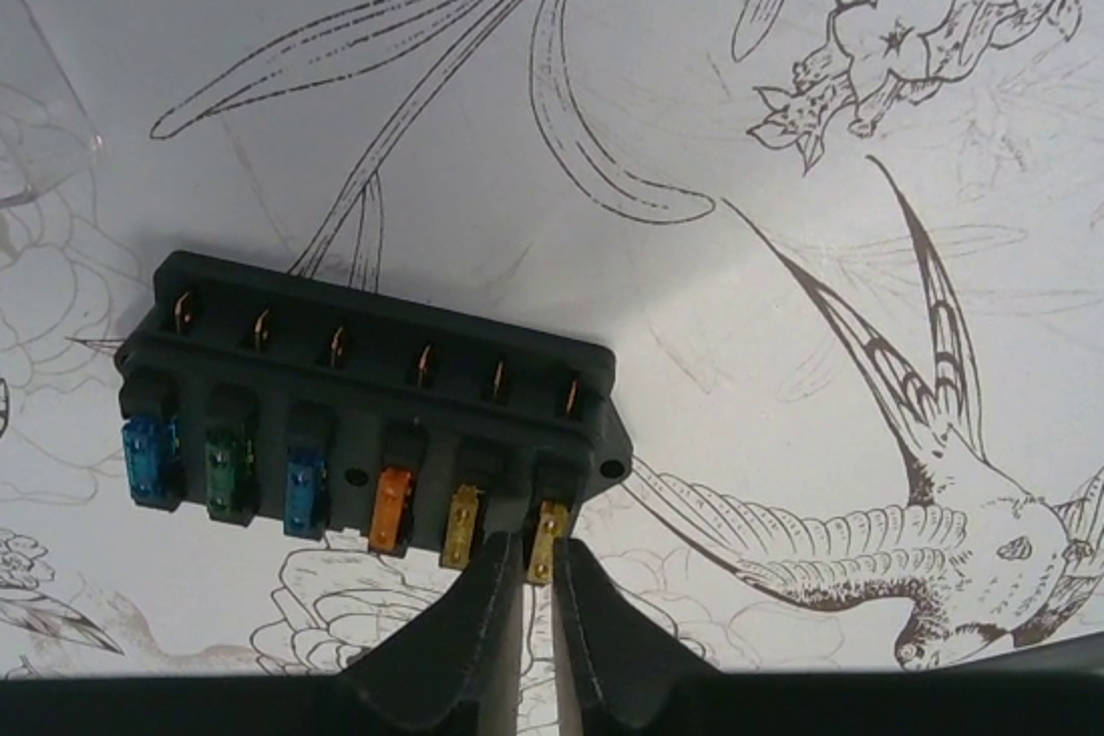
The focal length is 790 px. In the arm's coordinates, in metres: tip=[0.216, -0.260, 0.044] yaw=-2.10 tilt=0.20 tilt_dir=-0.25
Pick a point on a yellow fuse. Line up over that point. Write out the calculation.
Yellow fuse: at (554, 517)
Where the gripper would land: (515, 511)
Error right in the image ≈ 0.008 m
Error up in the image ≈ 0.002 m
Image right, in the arm's axes = (cos(yaw), sin(yaw)) = (cos(-2.10), sin(-2.10)) = (-0.505, -0.863)
Image up, in the arm's axes = (-sin(yaw), cos(yaw)) = (0.863, -0.505)
Move = error right × image right + error up × image up = 0.008 × (-0.505, -0.863) + 0.002 × (0.863, -0.505) = (-0.002, -0.008) m
New position = tip + move = (0.216, -0.260) + (-0.002, -0.008) = (0.214, -0.268) m
Length of the move = √((-0.002)² + (-0.008)²) = 0.008 m
Lined up to begin with (within 0.02 m)? 0.008 < 0.02, so yes
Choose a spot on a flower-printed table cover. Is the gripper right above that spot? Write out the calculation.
Flower-printed table cover: at (861, 212)
Where the gripper would land: (515, 511)
Error right in the image ≈ 0.063 m
Error up in the image ≈ 0.052 m
Image right, in the arm's axes = (cos(yaw), sin(yaw)) = (cos(-2.10), sin(-2.10)) = (-0.505, -0.863)
Image up, in the arm's axes = (-sin(yaw), cos(yaw)) = (0.863, -0.505)
Move = error right × image right + error up × image up = 0.063 × (-0.505, -0.863) + 0.052 × (0.863, -0.505) = (0.013, -0.081) m
New position = tip + move = (0.216, -0.260) + (0.013, -0.081) = (0.229, -0.341) m
Length of the move = √(0.013² + (-0.081)²) = 0.082 m
Lined up (within 0.02 m)? 0.082 ≥ 0.02, so no
